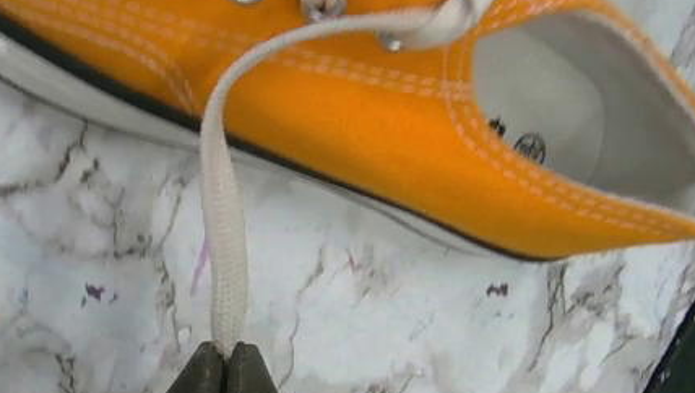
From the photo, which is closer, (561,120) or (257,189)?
(257,189)

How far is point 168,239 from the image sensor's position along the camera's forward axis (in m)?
0.18

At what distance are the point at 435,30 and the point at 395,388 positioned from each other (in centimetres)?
12.4

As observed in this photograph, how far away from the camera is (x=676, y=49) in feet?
0.92

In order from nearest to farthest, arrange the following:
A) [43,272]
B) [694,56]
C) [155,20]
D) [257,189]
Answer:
[155,20]
[43,272]
[257,189]
[694,56]

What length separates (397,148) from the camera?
0.17 m

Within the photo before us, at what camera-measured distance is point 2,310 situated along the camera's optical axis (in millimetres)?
164

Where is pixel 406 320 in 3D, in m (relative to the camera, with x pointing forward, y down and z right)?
(0.228, 0.040, 0.018)

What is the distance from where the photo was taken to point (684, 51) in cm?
28.4

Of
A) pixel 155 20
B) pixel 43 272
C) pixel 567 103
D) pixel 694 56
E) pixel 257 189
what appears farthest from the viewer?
pixel 694 56

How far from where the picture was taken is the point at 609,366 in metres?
0.28

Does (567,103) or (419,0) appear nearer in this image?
(419,0)

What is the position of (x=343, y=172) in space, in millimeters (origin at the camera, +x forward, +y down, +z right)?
(171, -5, -2)

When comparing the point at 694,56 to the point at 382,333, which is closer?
the point at 382,333

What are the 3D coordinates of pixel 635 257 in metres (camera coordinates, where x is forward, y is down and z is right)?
(0.280, 0.024, 0.108)

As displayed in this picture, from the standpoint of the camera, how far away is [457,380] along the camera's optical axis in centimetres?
24.1

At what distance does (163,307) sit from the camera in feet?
0.61

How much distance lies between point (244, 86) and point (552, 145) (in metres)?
0.11

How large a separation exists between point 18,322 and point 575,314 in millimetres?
194

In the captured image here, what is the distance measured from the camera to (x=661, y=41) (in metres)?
0.28

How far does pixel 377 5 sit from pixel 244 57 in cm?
2.9

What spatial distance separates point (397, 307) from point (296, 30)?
0.354ft

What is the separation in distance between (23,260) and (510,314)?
0.16 m
